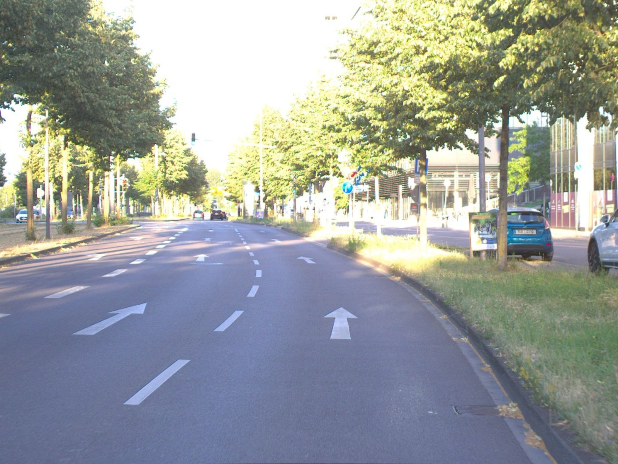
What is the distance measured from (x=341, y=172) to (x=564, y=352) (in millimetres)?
63840

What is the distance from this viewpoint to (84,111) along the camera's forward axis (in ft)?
150

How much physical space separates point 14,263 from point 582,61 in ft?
60.5

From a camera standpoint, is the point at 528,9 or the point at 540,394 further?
the point at 528,9

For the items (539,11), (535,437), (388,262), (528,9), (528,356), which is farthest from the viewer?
(388,262)

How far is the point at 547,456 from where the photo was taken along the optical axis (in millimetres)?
8579

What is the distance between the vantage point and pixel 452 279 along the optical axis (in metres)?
24.3

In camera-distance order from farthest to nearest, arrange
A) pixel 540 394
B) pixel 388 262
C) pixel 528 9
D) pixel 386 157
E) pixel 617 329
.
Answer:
pixel 386 157, pixel 388 262, pixel 528 9, pixel 617 329, pixel 540 394

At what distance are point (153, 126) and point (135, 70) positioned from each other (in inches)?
445

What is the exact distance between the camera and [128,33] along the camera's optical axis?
54567 millimetres

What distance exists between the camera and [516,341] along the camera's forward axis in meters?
13.3

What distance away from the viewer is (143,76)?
5413 centimetres

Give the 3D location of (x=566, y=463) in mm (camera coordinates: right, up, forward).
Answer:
(1586, -1413, 8147)

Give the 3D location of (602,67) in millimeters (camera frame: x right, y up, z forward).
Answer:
(3537, 1973, 15941)

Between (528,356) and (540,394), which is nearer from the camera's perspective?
(540,394)

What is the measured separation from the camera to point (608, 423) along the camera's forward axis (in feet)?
27.6

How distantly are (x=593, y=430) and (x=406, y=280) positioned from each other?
1986 cm

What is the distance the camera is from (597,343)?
42.0 ft

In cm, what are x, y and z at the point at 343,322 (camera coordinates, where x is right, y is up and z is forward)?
(46, -120, 1765)

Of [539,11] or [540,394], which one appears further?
[539,11]

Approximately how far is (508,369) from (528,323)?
313 centimetres

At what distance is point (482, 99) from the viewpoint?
80.4ft

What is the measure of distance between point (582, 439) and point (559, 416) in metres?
0.92
